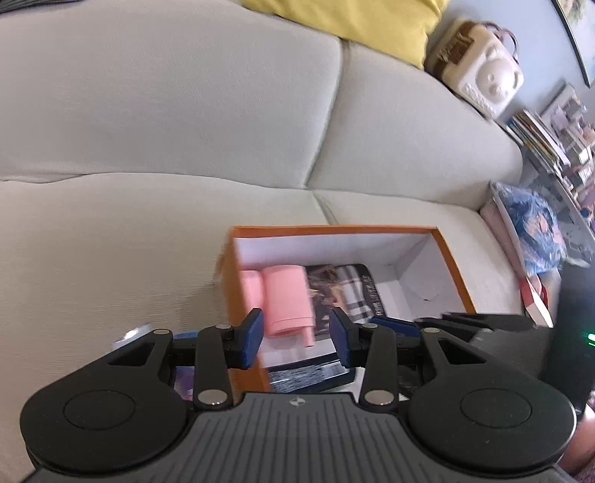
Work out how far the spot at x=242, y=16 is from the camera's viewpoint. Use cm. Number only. 32.0
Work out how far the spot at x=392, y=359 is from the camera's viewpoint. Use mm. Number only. 78
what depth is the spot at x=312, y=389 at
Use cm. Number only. 24.5
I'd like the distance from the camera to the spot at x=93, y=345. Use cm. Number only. 23.2
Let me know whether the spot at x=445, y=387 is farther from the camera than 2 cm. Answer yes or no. yes
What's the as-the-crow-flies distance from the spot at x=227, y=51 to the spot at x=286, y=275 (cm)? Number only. 32.4
